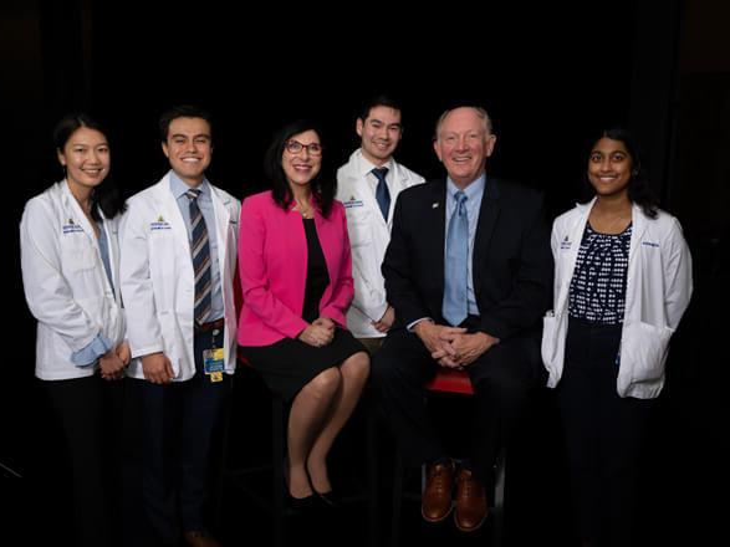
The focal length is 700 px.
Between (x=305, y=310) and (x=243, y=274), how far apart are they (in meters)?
0.25

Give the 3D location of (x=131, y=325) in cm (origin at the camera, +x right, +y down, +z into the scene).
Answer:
(-77, 17, 231)

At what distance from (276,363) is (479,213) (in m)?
0.87

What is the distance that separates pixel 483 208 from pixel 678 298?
2.36 ft

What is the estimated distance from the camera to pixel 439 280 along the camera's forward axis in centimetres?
246

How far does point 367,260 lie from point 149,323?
0.97 metres

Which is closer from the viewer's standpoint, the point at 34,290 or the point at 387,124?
the point at 34,290

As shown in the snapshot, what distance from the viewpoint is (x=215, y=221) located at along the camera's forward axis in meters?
2.49

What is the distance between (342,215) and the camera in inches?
102

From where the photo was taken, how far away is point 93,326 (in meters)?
2.22

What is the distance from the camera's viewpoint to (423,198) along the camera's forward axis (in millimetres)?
2548

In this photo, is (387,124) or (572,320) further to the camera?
(387,124)

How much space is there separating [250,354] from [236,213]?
525 millimetres

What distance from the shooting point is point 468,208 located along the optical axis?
2.48m

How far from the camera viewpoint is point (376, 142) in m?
2.90

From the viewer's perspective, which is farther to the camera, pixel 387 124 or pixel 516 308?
pixel 387 124

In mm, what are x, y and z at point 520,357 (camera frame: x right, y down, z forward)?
(516, 279, 2338)

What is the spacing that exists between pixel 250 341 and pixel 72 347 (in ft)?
1.85

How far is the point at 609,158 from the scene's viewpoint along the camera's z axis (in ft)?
7.71

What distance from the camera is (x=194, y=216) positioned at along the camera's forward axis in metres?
2.43

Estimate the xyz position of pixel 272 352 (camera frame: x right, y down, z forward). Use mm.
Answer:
(-312, 268, 2385)
